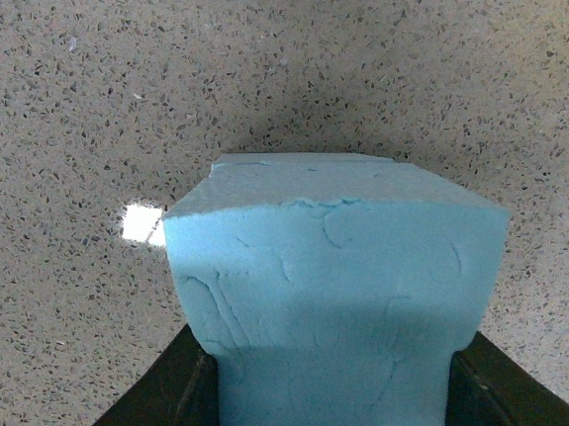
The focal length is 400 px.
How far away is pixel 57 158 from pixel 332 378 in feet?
0.520

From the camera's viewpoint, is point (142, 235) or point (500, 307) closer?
point (142, 235)

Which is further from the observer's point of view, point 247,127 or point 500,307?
point 500,307

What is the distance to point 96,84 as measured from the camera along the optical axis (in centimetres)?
16.9

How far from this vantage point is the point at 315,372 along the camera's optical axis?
0.229ft

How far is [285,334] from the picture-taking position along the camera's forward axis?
68mm

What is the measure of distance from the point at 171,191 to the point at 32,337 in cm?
9.9

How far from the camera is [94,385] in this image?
19.3 centimetres

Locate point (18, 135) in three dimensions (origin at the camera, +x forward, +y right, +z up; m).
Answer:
(0.169, -0.115, 0.033)

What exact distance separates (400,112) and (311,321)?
0.139m

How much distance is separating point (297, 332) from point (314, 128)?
0.414ft

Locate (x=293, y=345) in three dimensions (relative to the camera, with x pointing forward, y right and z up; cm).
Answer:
(6.9, 0.2, -2.3)

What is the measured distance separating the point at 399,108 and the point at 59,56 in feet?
0.487

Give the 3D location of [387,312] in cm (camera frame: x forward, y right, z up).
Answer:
(6.8, 1.8, -1.7)

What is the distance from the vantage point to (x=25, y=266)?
0.180 meters

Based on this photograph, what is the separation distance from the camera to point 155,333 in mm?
192

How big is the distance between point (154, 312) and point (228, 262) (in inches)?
5.52

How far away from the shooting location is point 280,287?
0.219 ft

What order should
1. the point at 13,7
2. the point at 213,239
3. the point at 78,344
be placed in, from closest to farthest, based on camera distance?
the point at 213,239 → the point at 13,7 → the point at 78,344

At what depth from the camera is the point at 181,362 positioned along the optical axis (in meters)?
0.067

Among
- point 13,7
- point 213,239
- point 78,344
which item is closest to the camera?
point 213,239

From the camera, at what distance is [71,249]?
18.0 cm
